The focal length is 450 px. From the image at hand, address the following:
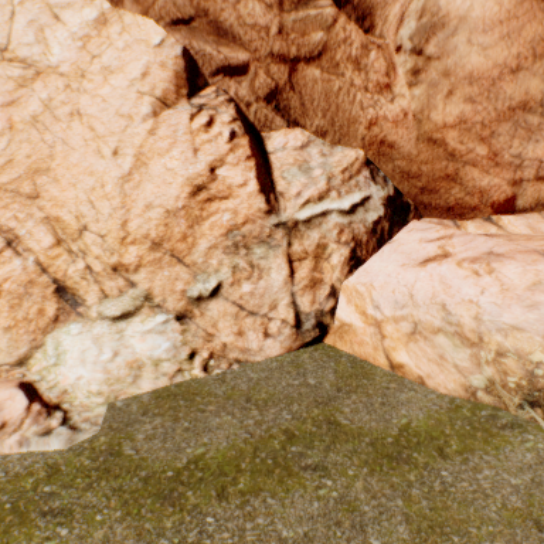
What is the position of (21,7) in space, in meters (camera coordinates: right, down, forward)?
(-4.95, -5.33, 10.15)

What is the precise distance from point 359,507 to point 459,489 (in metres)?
1.33

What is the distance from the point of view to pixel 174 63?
9.64 meters

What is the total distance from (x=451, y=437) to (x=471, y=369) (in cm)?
117

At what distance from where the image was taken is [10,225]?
28.5ft

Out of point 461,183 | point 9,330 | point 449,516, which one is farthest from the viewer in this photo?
point 461,183

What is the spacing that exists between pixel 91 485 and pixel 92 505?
312mm

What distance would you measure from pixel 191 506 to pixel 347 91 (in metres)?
7.82

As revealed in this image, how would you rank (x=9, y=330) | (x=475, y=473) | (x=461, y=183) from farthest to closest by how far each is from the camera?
(x=461, y=183) → (x=9, y=330) → (x=475, y=473)

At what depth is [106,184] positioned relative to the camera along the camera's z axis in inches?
343

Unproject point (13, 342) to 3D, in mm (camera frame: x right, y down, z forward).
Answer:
(-4224, 1190, 8210)

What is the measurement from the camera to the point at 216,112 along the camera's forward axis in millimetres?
9380

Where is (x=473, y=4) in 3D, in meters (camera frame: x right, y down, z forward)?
(3.71, -4.87, 7.98)

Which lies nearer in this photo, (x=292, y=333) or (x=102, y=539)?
(x=102, y=539)

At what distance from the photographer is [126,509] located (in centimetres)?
543

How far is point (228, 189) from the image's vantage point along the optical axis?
8720 mm

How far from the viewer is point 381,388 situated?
24.3ft

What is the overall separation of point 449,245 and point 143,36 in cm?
750

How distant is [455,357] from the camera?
23.0ft

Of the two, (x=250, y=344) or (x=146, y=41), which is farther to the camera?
(x=146, y=41)

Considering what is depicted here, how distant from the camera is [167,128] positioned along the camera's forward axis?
905 cm

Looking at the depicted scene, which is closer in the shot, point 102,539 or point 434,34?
point 102,539

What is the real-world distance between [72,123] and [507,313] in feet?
28.4
